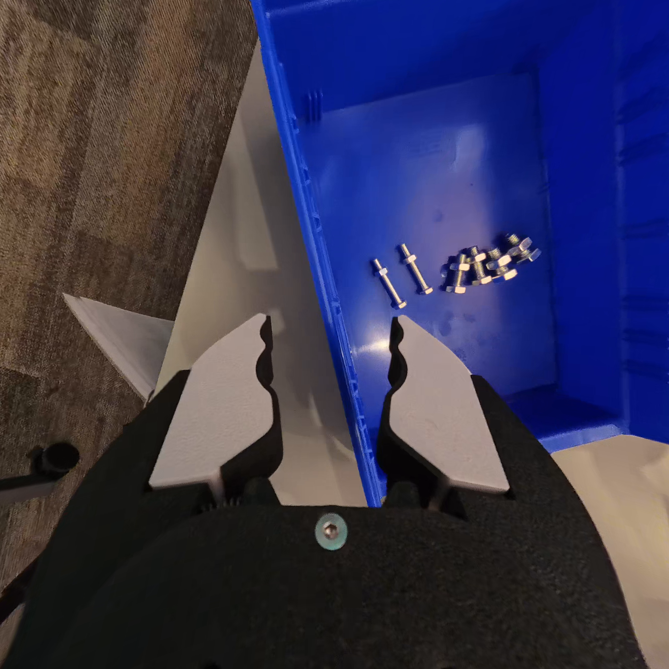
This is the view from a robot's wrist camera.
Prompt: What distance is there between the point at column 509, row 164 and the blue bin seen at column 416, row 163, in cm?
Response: about 7.4cm

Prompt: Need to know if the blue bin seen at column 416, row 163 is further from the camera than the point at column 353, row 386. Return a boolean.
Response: true

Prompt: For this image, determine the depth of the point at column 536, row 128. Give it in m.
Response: about 0.214m

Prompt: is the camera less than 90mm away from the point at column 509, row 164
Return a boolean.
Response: false

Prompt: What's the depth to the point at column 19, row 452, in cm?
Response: about 96.0cm

